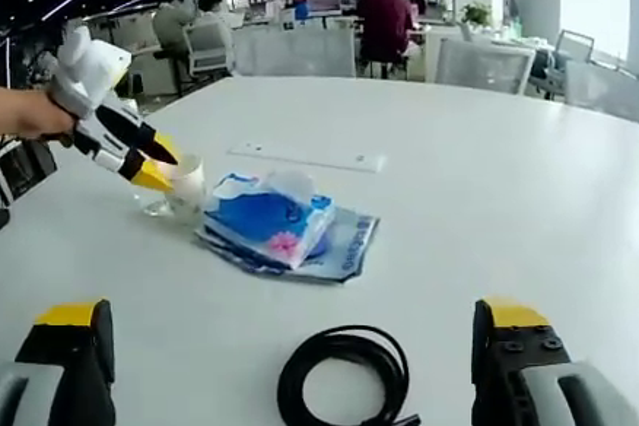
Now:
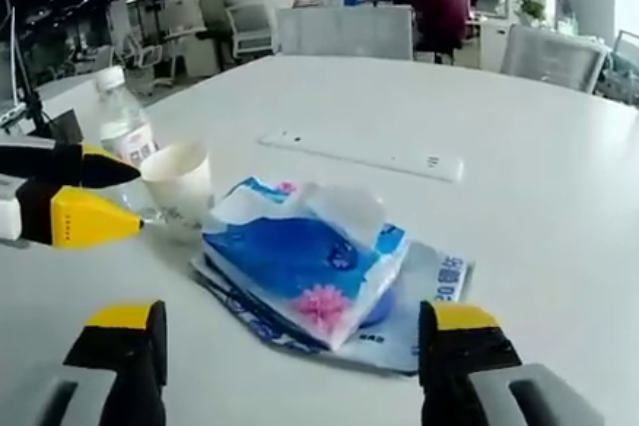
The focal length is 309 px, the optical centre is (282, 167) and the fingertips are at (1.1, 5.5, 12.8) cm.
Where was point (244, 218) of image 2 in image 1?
[232, 195]
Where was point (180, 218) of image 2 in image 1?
[185, 204]
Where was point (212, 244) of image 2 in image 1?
[211, 216]
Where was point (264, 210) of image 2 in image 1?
[244, 190]
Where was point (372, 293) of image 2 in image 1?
[311, 232]
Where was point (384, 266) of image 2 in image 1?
[316, 215]
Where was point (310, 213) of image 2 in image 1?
[271, 190]
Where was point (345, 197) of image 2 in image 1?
[291, 177]
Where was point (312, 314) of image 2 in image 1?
[279, 247]
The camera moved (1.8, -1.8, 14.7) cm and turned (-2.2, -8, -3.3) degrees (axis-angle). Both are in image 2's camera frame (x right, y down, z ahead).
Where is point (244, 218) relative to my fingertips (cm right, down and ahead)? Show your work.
In image 1: (232, 195)
Lens distortion: small
Without the rotation = (232, 195) rotated by (2.2, 8, 3.3) degrees = (274, 181)
Shift in y = 181 − 218 = -37 px
Pixels from centre = 181 − 167 = 14 px
Depth = (focal length × move down − pixels from centre × move ahead) ÷ shift = (309 × (-1.8) − 14 × 14.7) ÷ (-37) = (-556.2 − 205.8) ÷ (-37) = -762 ÷ (-37) = 20.6 cm
Right of the camera = (x − centre x) × depth ÷ focal length = (244 − 282) × 20.6 ÷ 309 = -2.5 cm
Down from the camera = (y − centre y) × depth ÷ focal length = (218 − 167) × 20.6 ÷ 309 = 3.4 cm
From the fingertips = (right, down, depth) − fingertips = (-2.5, 3.4, 20.6) − (1.1, 5.5, 12.8) = (-3.6, -2.1, 7.8) cm
Between the fingers? no
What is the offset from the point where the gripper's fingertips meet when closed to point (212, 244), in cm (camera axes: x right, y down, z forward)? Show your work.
In image 1: (211, 216)
Lens distortion: small
Without the rotation = (211, 216) rotated by (2.2, 8, 3.3) degrees = (253, 200)
Shift in y = 200 − 244 = -44 px
Pixels from centre = 200 − 167 = 33 px
Depth = (focal length × move down − pixels from centre × move ahead) ÷ shift = (309 × (-1.8) − 33 × 14.7) ÷ (-44) = (-556.2 − 485.1) ÷ (-44) = -1041.3 ÷ (-44) = 23.7 cm
Right of the camera ≈ -5.6 cm
Down from the camera ≈ 6.2 cm
From the fingertips = (right, down, depth) − fingertips = (-5.6, 6.2, 23.7) − (1.1, 5.5, 12.8) = (-6.7, 0.7, 10.9) cm
Between the fingers? no
